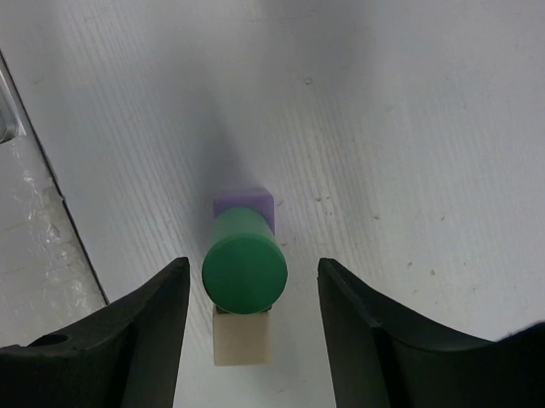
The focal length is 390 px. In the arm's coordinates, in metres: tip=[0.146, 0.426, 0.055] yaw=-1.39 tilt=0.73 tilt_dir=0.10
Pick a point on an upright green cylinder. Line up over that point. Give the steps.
Upright green cylinder: at (245, 272)
Going straight down, the gripper lands at: (256, 257)
Offset right in the image ~ -0.005 m
Offset up in the image ~ 0.001 m
Image right, in the arm's axes = (cos(yaw), sin(yaw)) = (cos(-1.39), sin(-1.39)) = (0.180, -0.984)
Image up, in the arm's axes = (-sin(yaw), cos(yaw)) = (0.984, 0.180)
Move = offset right * image right + offset up * image up = -0.005 * (0.180, -0.984) + 0.001 * (0.984, 0.180) = (0.000, 0.005) m
Goal = tip + move = (0.146, 0.426) + (0.000, 0.005) = (0.146, 0.431) m
Distance to move = sqrt(0.000**2 + 0.005**2) = 0.005 m
Already lined up (within 0.02 m)? 0.005 < 0.02, so yes
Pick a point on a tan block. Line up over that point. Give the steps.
Tan block: at (242, 341)
Going straight down, the gripper lands at: (256, 257)
Offset right in the image ~ -0.005 m
Offset up in the image ~ -0.056 m
Image right, in the arm's axes = (cos(yaw), sin(yaw)) = (cos(-1.39), sin(-1.39)) = (0.180, -0.984)
Image up, in the arm's axes = (-sin(yaw), cos(yaw)) = (0.984, 0.180)
Move = offset right * image right + offset up * image up = -0.005 * (0.180, -0.984) + (-0.056) * (0.984, 0.180) = (-0.056, -0.005) m
Goal = tip + move = (0.146, 0.426) + (-0.056, -0.005) = (0.090, 0.421) m
Distance to move = sqrt((-0.056)**2 + (-0.005)**2) = 0.056 m
Already lined up (within 0.02 m)? 0.056 >= 0.02, so no
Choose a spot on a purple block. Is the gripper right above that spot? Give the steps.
Purple block: at (250, 203)
Going straight down, the gripper lands at: (256, 257)
Offset right in the image ~ 0.000 m
Offset up in the image ~ 0.015 m
Image right, in the arm's axes = (cos(yaw), sin(yaw)) = (cos(-1.39), sin(-1.39)) = (0.180, -0.984)
Image up, in the arm's axes = (-sin(yaw), cos(yaw)) = (0.984, 0.180)
Move = offset right * image right + offset up * image up = 0.000 * (0.180, -0.984) + 0.015 * (0.984, 0.180) = (0.015, 0.003) m
Goal = tip + move = (0.146, 0.426) + (0.015, 0.003) = (0.161, 0.429) m
Distance to move = sqrt(0.015**2 + 0.003**2) = 0.015 m
Lined up (within 0.02 m)? 0.015 < 0.02, so yes
